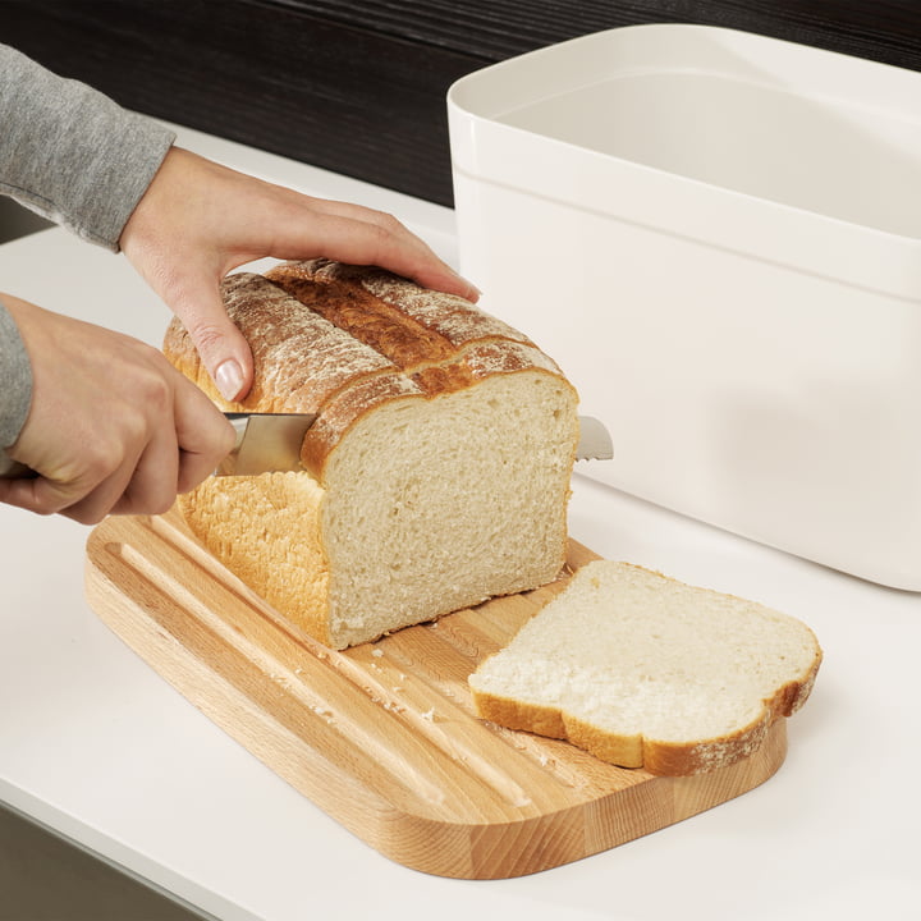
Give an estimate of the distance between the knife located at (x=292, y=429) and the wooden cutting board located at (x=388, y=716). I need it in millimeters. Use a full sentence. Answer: The distance of the knife located at (x=292, y=429) from the wooden cutting board located at (x=388, y=716) is about 136 mm.
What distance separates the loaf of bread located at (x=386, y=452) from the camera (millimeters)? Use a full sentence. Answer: From the viewpoint of this photo, the loaf of bread located at (x=386, y=452) is 974 mm away.
